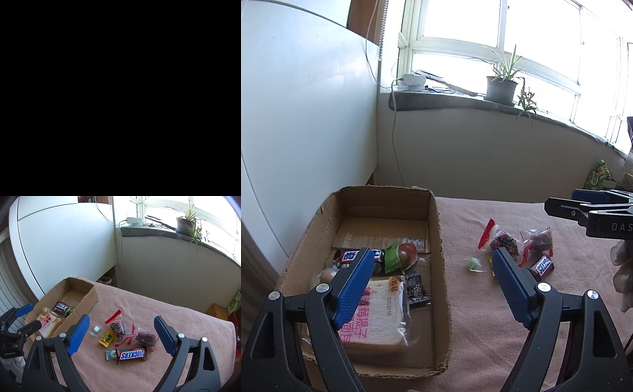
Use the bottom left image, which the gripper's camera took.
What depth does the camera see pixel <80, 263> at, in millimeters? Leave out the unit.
467
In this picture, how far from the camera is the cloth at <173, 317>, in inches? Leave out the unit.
9.6
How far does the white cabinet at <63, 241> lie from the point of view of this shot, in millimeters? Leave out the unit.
318
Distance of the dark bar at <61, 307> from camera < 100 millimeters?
Nope
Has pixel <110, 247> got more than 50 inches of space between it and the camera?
Nope
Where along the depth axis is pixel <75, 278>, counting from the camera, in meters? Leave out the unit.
0.319
